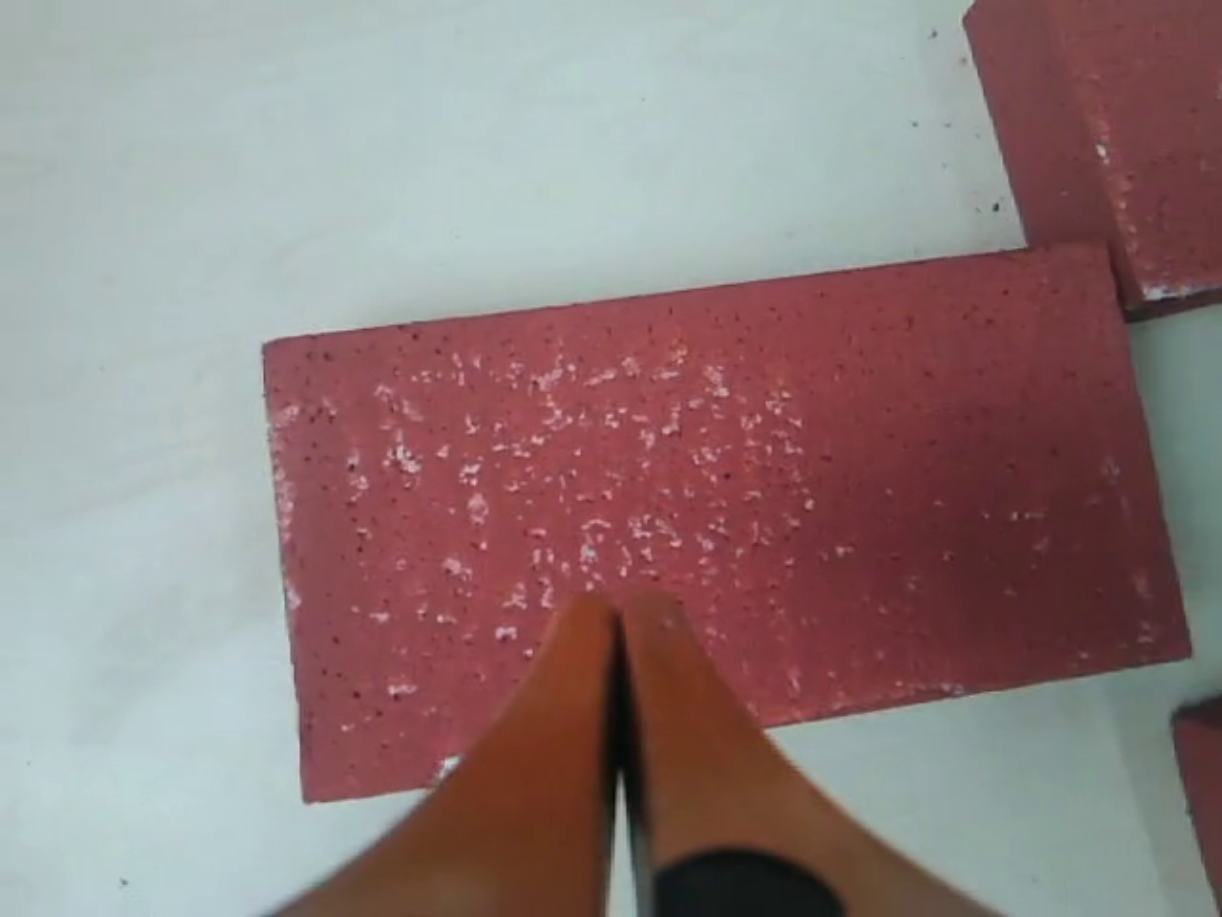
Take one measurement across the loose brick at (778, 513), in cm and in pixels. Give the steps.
Actual size ~ 23.5 cm
Edge pixels: (286, 573), (1152, 468)
Apparent size = sqrt((1152 - 286)**2 + (573 - 468)**2) = 872 px
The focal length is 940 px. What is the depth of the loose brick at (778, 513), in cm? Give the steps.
Depth = focal length * actual size / apparent size = 940 * 23.5 / 872 = 25.3 cm
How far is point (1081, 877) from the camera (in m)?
0.297
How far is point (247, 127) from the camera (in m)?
0.306
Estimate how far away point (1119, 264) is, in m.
0.277
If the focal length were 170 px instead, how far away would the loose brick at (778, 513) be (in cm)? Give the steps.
Depth = focal length * actual size / apparent size = 170 * 23.5 / 872 = 4.6 cm
